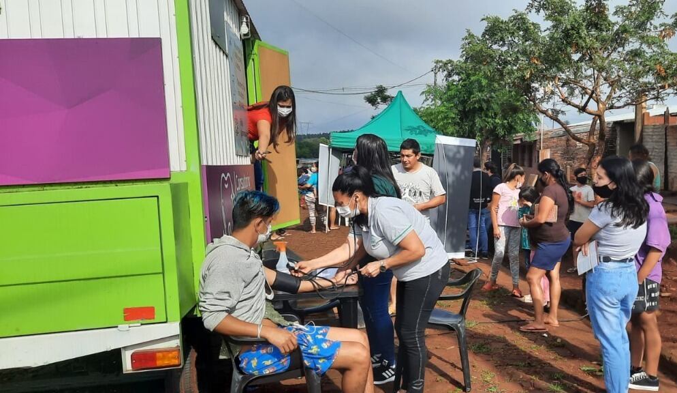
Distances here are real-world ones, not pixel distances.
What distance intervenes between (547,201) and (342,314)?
2.64 meters

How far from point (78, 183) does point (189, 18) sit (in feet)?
3.35

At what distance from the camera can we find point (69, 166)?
2453mm

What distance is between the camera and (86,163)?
2475 millimetres

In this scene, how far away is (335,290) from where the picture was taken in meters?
3.44

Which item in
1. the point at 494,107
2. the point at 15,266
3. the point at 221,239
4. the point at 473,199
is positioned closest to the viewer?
the point at 15,266

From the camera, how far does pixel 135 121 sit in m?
2.54

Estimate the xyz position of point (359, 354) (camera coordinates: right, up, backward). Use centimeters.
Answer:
(12, -86, -278)

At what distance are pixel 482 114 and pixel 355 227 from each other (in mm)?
17227

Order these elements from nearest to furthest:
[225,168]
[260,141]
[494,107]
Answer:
[225,168] → [260,141] → [494,107]

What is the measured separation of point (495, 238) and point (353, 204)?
405 centimetres

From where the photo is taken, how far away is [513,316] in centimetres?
584

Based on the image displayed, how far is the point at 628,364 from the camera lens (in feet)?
10.6

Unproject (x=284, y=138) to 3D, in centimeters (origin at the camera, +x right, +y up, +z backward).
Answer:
(-54, 58, -509)

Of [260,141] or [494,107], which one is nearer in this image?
[260,141]

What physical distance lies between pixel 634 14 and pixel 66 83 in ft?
34.8

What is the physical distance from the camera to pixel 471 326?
5.50m

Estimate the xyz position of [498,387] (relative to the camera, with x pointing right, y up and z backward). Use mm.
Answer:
(1251, -1490, -3975)

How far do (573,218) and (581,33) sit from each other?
4515 mm

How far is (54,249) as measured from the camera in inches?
89.7

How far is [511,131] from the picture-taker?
2031 cm

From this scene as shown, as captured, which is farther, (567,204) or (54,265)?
(567,204)

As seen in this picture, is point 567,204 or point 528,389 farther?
point 567,204
